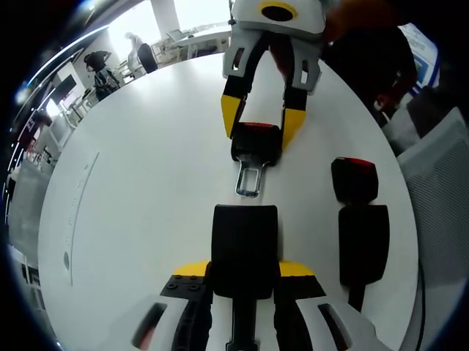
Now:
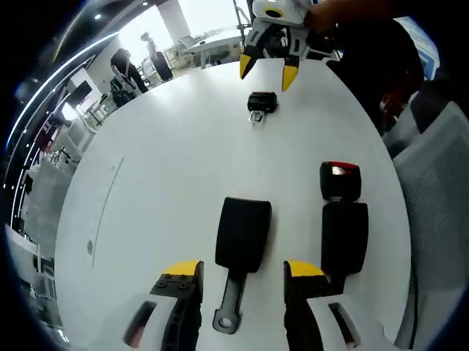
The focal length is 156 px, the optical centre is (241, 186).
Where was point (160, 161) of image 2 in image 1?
[137, 160]
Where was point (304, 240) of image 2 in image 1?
[320, 251]
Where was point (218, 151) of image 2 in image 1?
[206, 146]
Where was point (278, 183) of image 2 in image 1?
[285, 184]
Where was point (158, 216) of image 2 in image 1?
[136, 229]
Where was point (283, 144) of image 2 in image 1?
hidden
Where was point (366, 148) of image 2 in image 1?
[371, 145]
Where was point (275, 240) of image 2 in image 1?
[288, 255]
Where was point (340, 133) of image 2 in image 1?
[344, 128]
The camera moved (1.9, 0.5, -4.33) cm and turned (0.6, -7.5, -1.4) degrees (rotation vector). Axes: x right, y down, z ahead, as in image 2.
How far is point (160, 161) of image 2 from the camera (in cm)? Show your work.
Same point in image 1: (137, 160)
Lens distortion: too large to triangulate
Estimated depth: about 26.5 cm
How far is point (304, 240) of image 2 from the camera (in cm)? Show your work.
Same point in image 1: (320, 251)
Lens distortion: too large to triangulate
Estimated depth: about 15.8 cm
